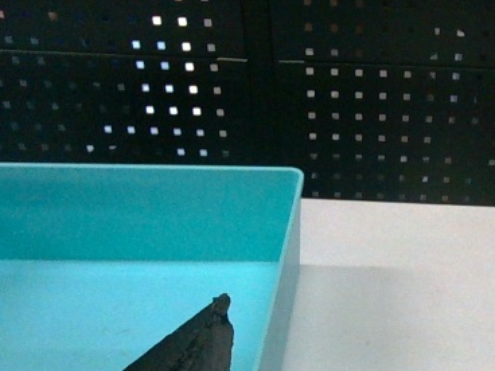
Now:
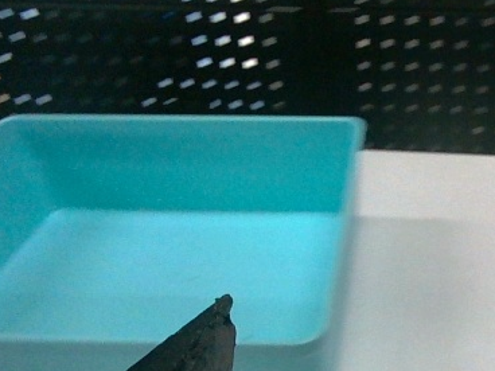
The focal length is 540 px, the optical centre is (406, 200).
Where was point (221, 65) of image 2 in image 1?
[164, 114]
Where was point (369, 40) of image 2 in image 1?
[314, 92]
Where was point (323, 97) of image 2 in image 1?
[269, 146]
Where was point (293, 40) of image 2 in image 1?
[239, 91]
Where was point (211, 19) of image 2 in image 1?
[155, 68]
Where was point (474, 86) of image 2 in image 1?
[418, 137]
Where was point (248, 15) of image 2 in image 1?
[192, 65]
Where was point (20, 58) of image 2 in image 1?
out of view
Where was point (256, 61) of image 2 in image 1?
[200, 110]
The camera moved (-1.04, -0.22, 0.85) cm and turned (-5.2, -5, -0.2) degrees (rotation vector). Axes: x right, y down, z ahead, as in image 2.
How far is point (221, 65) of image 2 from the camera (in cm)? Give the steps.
In image 1: (164, 114)
Lens distortion: small
Without the rotation = (164, 114) rotated by (5.2, 5, 0.2) degrees = (215, 66)
Shift in x = 215 − 221 = -6 px, too small to triangulate
Depth by eye ≈ 84.7 cm
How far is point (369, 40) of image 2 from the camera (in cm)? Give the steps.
In image 1: (314, 92)
Lens distortion: small
Without the rotation = (314, 92) rotated by (5.2, 5, 0.2) degrees = (361, 41)
Shift in x = 361 − 369 = -8 px, too small to triangulate
Depth by eye ≈ 80.9 cm
